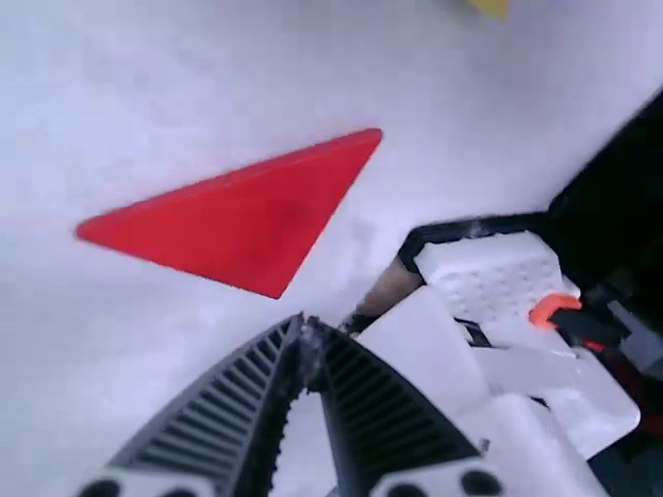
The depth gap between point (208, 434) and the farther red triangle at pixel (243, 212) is 64 mm.
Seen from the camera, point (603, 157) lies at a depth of 179 mm.
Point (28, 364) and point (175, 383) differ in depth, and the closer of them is point (28, 364).
